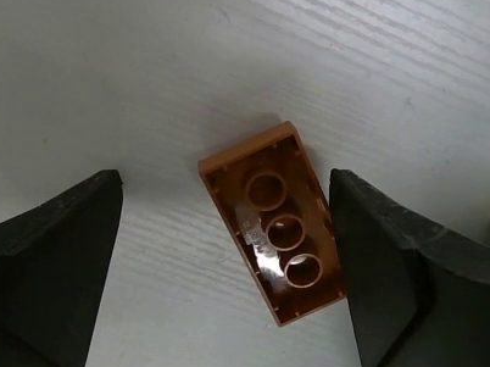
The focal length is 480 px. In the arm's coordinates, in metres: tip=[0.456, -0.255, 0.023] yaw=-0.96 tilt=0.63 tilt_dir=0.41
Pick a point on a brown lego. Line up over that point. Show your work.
Brown lego: pixel (262, 182)
Spot straight below the gripper: (220, 178)
Gap right in the image ≈ 0.013 m
Gap up in the image ≈ -0.002 m
Image right, in the arm's axes = (cos(yaw), sin(yaw)) = (cos(-0.96), sin(-0.96)) = (0.574, -0.819)
Image up, in the arm's axes = (-sin(yaw), cos(yaw)) = (0.819, 0.574)
Move = gap right · image right + gap up · image up = 0.013 · (0.574, -0.819) + (-0.002) · (0.819, 0.574) = (0.006, -0.012) m
New position = tip + move = (0.456, -0.255) + (0.006, -0.012) = (0.462, -0.267) m
Length of the move = √(0.006² + (-0.012)²) = 0.013 m
Lined up before the move (within 0.02 m)? 0.013 < 0.02, so yes
